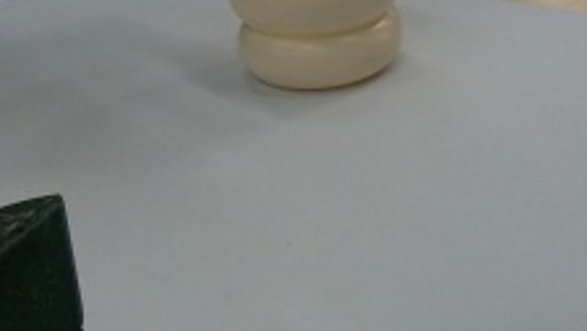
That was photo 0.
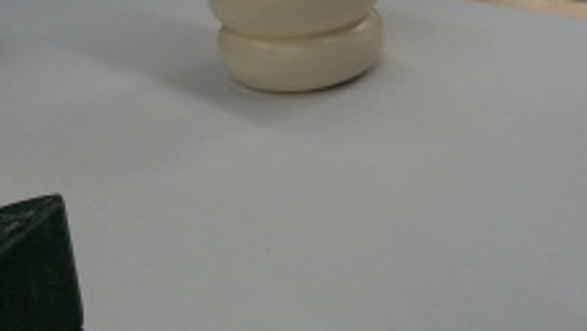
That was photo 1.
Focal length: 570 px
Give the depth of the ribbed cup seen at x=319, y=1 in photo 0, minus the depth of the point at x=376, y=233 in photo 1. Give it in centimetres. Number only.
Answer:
9.1
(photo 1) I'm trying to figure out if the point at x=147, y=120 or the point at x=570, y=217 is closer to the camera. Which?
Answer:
point at x=570, y=217
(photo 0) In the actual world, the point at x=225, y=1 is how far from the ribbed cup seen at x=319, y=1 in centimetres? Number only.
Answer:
23.6
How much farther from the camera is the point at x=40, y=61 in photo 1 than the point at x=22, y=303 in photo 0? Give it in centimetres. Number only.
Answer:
35.8
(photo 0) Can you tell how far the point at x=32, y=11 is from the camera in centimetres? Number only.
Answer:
56.3
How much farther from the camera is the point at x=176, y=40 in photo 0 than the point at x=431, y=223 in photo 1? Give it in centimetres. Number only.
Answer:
22.9
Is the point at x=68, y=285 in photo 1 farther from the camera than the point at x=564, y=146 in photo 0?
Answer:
no
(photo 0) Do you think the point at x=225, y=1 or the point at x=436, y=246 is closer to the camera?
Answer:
point at x=436, y=246
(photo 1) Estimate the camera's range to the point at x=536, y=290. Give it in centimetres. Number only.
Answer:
18.2
